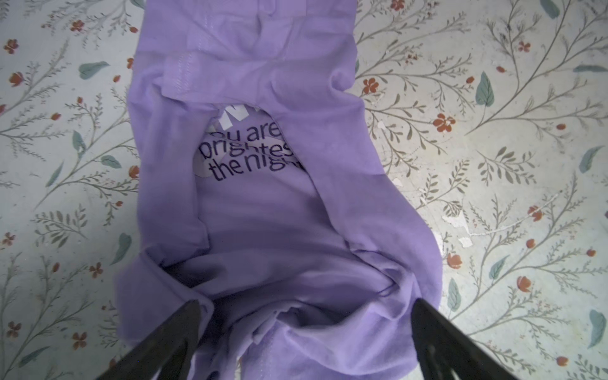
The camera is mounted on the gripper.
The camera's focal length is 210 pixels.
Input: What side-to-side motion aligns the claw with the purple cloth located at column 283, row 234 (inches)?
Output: Probably 0.6 in left.
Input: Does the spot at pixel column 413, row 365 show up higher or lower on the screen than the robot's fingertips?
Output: In the image, the spot at pixel column 413, row 365 appears lower than the robot's fingertips.
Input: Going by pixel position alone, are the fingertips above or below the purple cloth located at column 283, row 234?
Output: In the image, the fingertips are below the purple cloth located at column 283, row 234.
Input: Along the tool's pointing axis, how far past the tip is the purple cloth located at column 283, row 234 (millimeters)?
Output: About 84 mm.
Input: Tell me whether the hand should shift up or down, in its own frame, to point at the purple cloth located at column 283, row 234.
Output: Go down.
